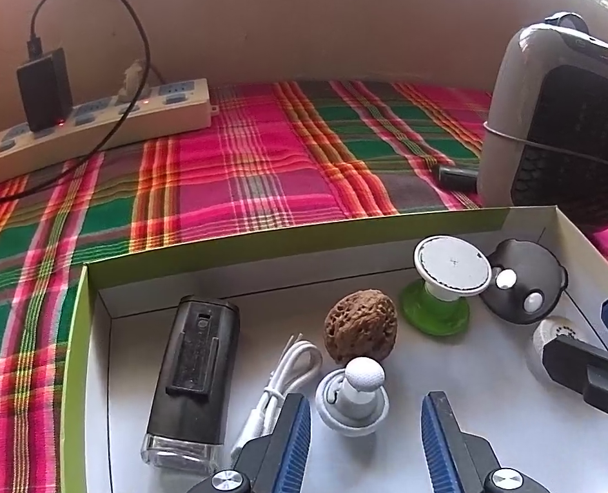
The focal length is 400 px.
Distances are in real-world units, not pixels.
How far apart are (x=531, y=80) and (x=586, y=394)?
0.16m

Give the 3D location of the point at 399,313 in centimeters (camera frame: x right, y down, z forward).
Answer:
(4.3, 3.0, 17.3)

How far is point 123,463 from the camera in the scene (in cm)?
11.8

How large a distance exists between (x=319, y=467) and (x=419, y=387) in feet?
0.17

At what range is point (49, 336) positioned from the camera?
0.521 feet

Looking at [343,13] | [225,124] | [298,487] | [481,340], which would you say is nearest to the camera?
[298,487]

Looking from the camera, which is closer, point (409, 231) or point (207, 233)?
point (409, 231)

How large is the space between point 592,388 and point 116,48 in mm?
465

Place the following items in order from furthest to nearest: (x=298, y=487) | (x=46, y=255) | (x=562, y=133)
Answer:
(x=46, y=255) → (x=562, y=133) → (x=298, y=487)

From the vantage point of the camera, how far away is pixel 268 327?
165 mm

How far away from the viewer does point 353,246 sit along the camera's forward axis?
175 mm

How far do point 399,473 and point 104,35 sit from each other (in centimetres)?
44.8

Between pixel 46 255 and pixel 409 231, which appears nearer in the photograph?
pixel 409 231

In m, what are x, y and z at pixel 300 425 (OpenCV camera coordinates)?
(-0.002, 0.048, 0.099)

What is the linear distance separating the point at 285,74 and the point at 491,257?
0.34m

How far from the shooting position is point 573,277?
7.10 inches

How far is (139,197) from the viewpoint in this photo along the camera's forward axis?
24.2cm

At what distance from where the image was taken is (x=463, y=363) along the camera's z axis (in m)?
0.15

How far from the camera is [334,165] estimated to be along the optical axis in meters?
0.28

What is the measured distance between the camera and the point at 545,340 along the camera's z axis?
0.463ft

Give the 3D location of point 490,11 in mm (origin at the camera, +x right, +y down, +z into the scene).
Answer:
(222, -316, 407)

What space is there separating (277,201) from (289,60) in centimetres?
25.8

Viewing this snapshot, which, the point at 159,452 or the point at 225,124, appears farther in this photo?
the point at 225,124
